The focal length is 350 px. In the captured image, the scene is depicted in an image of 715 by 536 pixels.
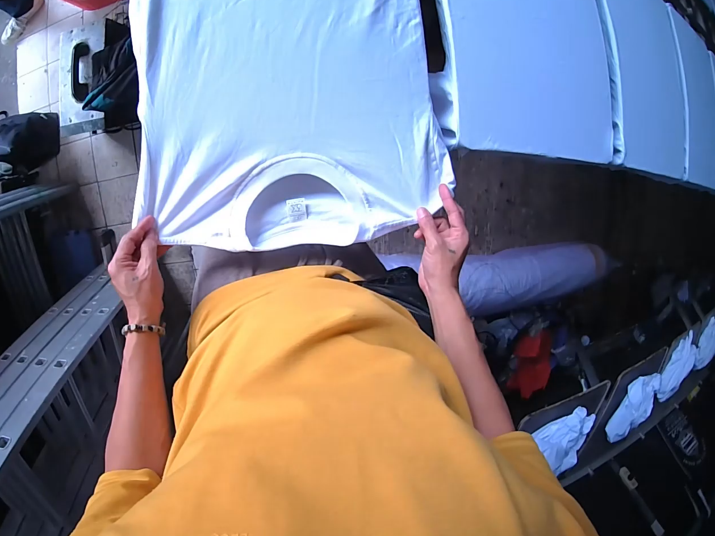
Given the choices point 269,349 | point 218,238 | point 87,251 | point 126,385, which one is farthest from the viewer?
point 87,251

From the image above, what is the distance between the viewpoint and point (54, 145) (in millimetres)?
989

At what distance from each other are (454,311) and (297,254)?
0.784 feet

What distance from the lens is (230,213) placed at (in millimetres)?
447

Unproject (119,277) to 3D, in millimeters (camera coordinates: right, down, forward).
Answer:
(-304, 12, 374)

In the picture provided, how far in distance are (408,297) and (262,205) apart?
0.811 feet

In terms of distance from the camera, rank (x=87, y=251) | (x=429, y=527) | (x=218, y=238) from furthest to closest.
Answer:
(x=87, y=251), (x=218, y=238), (x=429, y=527)

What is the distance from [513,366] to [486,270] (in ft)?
1.665

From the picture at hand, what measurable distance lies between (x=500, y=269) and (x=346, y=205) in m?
1.164

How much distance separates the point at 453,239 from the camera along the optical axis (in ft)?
1.578

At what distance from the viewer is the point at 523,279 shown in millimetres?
1448

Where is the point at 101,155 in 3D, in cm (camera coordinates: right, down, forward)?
(-103.8, -48.5, 110.6)

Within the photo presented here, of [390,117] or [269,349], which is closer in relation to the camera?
[269,349]

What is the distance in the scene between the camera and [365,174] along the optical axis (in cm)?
47.5

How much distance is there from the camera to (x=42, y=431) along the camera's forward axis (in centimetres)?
62.7

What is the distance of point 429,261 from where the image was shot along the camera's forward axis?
47.5cm

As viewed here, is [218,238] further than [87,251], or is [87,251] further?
[87,251]

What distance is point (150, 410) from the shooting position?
0.340 meters

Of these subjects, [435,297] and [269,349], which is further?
[435,297]

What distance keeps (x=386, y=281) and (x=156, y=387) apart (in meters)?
0.363

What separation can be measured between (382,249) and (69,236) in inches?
54.41

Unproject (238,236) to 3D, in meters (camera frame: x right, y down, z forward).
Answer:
(-0.156, -0.043, 0.441)

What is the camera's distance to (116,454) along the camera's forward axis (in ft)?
0.993
